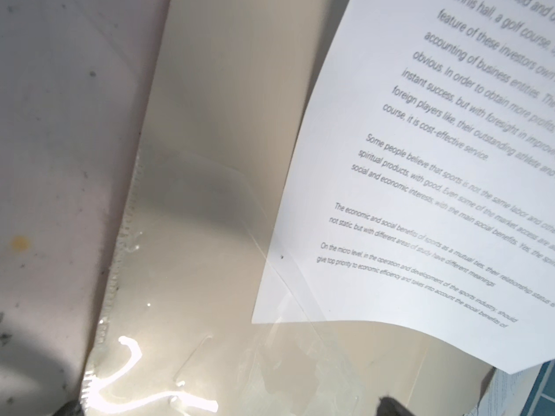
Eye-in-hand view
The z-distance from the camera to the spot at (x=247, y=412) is 142mm.
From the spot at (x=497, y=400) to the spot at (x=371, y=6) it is 607mm.
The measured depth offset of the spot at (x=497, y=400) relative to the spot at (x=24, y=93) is 441mm.
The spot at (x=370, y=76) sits 143mm from the camera.
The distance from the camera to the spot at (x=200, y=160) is 104mm.
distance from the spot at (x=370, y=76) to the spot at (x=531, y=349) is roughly 219mm
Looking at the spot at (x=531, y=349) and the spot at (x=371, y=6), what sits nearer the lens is the spot at (x=371, y=6).
